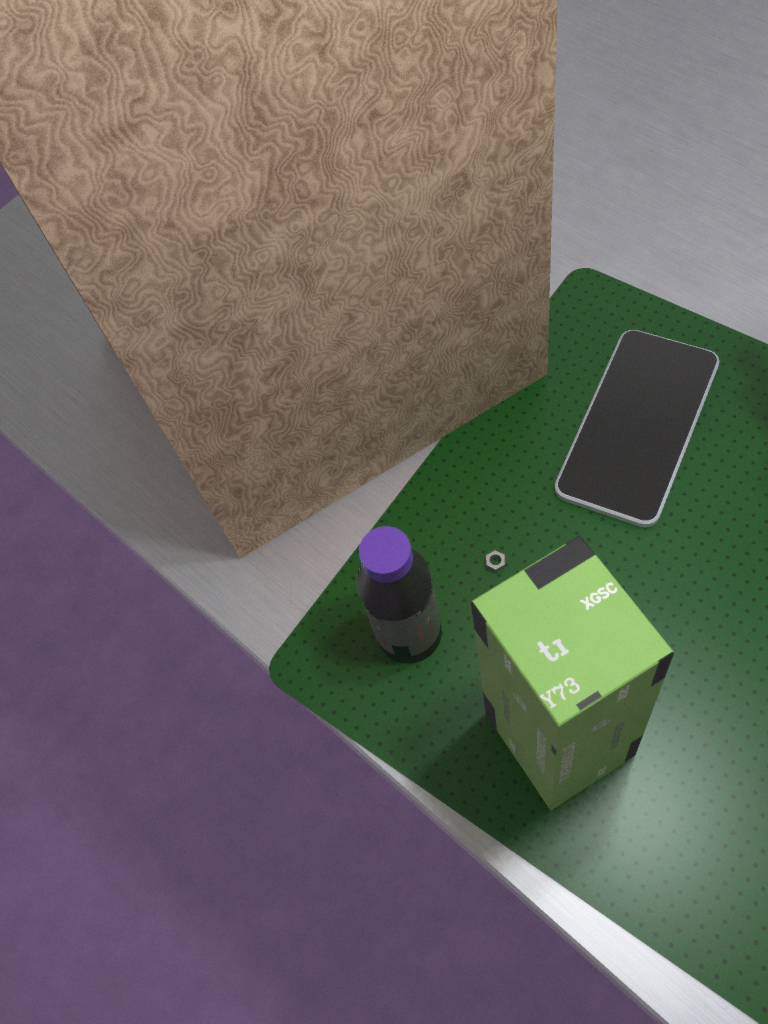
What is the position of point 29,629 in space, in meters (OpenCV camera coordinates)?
(-0.549, 0.182, 1.535)

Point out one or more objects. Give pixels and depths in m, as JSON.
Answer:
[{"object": "bottle", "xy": [398, 596], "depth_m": 0.585}, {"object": "phone", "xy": [637, 428], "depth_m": 0.728}]

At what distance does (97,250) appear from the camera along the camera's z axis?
45.6cm

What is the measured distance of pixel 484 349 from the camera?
2.282 feet

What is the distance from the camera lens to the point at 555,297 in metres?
0.80

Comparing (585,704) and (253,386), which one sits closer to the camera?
(585,704)

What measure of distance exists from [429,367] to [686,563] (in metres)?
0.22

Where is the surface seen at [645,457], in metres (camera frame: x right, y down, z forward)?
(0.189, -0.039, 0.716)

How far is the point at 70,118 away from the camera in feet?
1.32

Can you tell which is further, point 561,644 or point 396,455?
point 396,455

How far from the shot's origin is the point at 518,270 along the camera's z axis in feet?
2.12

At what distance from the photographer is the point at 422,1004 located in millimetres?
1222

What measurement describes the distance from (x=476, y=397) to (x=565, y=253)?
17.6 centimetres

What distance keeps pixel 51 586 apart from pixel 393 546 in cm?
113.3

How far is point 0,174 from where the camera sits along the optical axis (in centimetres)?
203.2

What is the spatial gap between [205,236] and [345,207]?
80mm

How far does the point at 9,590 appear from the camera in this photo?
157.2 centimetres

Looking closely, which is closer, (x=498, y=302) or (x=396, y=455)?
(x=498, y=302)
